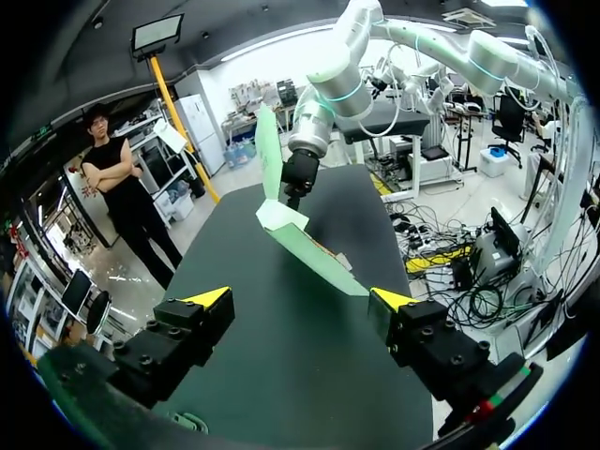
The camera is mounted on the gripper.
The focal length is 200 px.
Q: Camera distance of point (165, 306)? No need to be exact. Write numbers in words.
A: seven centimetres
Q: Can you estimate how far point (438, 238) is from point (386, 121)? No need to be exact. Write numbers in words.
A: ninety-three centimetres
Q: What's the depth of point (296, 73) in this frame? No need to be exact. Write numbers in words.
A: three hundred seventy-four centimetres
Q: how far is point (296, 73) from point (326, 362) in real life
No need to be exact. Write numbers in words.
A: five hundred six centimetres
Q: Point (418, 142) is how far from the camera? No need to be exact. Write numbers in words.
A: one hundred twenty-nine centimetres
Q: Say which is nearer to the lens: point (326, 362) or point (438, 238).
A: point (326, 362)
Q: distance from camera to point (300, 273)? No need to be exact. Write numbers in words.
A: forty-four centimetres
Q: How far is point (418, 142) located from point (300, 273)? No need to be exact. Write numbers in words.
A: one hundred forty-six centimetres
